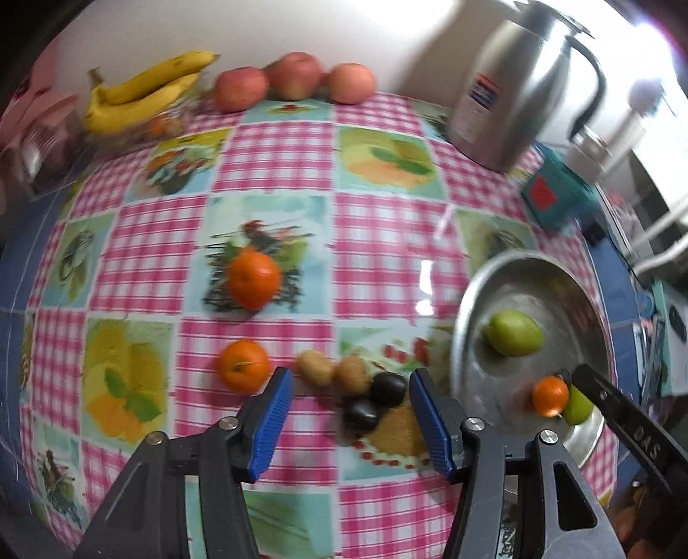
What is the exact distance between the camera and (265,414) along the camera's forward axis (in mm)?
82

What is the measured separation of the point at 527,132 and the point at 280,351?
37.6cm

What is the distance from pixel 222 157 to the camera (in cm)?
23.4

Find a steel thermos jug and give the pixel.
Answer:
(516, 78)

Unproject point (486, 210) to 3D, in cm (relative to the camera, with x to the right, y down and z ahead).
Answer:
(15.6, -10.4, 25.6)

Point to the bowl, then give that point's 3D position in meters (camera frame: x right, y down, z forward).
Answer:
(555, 275), at (0.217, -0.028, 0.214)

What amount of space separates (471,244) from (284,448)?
0.242 metres

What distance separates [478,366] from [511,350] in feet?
0.101

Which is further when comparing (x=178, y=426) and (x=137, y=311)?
(x=137, y=311)

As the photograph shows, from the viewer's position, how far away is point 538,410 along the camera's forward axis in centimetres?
17.6

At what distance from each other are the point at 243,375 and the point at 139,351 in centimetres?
10.8

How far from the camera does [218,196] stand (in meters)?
0.217

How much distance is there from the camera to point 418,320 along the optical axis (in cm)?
20.3

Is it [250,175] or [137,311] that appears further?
[250,175]

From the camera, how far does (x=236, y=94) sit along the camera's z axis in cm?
23.8

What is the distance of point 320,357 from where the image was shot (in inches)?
6.52

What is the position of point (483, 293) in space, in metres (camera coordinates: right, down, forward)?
(0.109, -0.007, 0.194)

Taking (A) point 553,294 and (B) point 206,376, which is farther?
(A) point 553,294

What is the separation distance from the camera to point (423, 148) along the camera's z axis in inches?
10.93
